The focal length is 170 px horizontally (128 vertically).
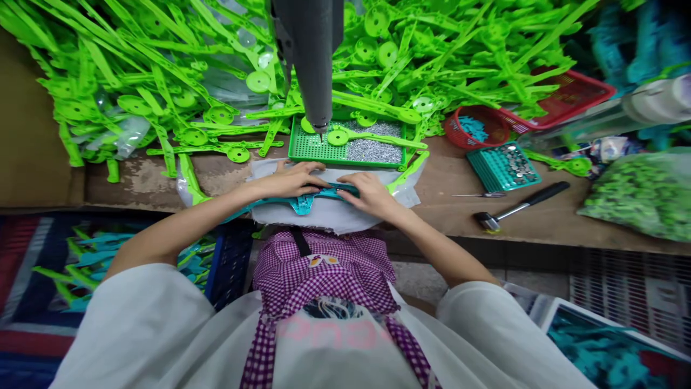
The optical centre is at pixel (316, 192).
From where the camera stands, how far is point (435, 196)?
0.39 m

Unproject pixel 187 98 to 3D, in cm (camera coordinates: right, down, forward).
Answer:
(-25.5, -24.8, 34.0)

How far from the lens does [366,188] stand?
0.956 feet

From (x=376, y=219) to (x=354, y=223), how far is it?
0.05 m

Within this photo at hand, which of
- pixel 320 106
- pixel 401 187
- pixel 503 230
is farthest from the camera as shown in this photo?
pixel 503 230

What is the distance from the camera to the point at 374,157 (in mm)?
367

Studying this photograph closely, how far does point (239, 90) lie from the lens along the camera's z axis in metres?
0.36

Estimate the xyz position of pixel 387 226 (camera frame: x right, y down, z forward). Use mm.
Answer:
(152, 94, 368)

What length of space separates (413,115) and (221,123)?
0.40 meters

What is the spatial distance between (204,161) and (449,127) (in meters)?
0.57

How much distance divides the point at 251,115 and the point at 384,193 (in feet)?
1.04

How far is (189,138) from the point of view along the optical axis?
357 millimetres

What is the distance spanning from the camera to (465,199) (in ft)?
1.29

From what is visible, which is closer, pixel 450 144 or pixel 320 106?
pixel 320 106

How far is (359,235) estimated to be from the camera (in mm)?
454

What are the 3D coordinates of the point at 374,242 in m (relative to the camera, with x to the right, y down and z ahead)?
(0.155, 0.173, 0.460)

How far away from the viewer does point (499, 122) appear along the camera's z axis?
403 mm

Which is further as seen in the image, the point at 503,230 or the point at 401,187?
the point at 503,230

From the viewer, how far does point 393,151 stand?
14.49 inches

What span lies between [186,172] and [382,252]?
52.8cm

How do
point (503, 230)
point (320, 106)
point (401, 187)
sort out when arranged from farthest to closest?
point (503, 230)
point (401, 187)
point (320, 106)

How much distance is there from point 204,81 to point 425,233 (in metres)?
0.57
